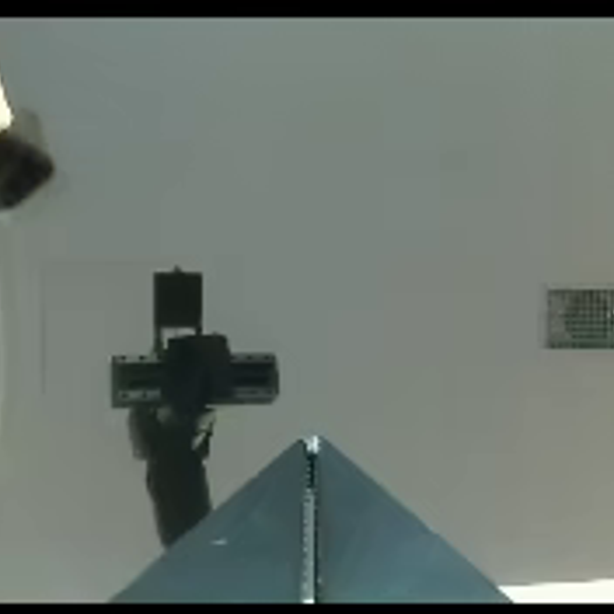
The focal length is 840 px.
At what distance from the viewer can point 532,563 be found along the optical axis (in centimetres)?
41.8

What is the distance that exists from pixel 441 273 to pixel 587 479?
0.129 m

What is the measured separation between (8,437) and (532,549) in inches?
10.27

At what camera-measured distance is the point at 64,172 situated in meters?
0.394

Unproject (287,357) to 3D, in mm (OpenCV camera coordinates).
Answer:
(-9, 24, 401)

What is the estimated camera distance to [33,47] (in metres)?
0.391

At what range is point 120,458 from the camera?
1.304 ft

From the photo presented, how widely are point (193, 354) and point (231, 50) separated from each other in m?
0.146

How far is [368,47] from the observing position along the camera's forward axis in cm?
40.4

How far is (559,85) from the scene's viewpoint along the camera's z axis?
0.420 m

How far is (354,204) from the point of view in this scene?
0.403 m

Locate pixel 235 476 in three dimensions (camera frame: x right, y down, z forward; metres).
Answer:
(-0.034, 0.081, 0.401)

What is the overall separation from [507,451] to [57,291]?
9.09 inches

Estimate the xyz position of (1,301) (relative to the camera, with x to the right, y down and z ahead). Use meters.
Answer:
(-0.142, -0.002, 0.388)

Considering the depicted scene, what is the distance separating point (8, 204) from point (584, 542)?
0.326 meters

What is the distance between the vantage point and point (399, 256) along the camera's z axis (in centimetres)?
40.6

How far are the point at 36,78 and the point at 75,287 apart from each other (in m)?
0.099

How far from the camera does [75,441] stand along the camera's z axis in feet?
1.294
